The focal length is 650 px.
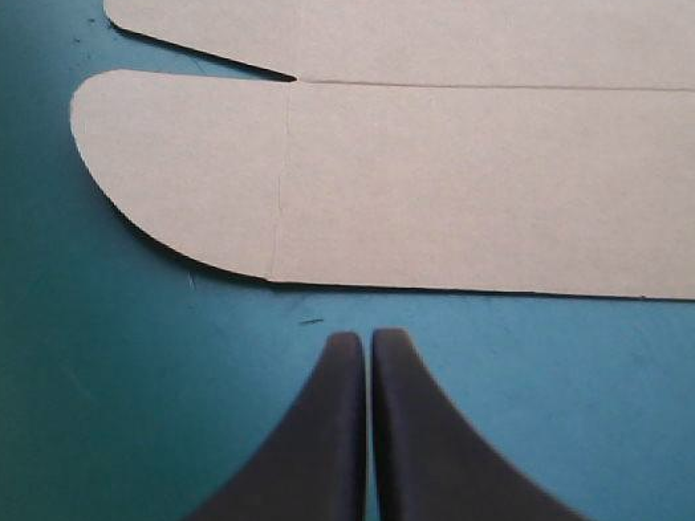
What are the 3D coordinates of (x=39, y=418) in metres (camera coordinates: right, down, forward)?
(-0.107, 0.055, 0.239)

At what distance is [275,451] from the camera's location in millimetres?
81

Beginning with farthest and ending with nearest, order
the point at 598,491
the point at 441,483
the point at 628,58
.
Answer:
the point at 628,58 → the point at 598,491 → the point at 441,483

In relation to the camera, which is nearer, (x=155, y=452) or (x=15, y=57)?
(x=155, y=452)

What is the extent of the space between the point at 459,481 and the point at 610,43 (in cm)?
27.8

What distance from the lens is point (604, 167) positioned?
270mm

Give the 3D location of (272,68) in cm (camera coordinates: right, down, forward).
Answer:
(-3.5, -8.9, 29.8)

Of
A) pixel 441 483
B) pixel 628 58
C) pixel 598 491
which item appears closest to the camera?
pixel 441 483

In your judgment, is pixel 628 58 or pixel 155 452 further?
pixel 628 58

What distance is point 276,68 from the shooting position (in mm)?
298

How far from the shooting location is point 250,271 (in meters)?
0.257

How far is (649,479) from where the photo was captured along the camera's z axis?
0.225 metres

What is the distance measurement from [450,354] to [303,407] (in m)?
0.158

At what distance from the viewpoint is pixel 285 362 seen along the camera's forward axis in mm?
244

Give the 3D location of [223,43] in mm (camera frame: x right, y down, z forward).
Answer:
(-59, -103, 305)

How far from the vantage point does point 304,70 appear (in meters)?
0.296

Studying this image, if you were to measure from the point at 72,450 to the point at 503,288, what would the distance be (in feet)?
0.535

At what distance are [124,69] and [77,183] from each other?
0.202ft

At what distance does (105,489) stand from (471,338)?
5.33 inches

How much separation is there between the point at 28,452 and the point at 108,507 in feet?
0.114

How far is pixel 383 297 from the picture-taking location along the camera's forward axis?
252 millimetres

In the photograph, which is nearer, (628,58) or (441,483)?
(441,483)

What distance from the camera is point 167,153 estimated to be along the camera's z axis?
279 mm
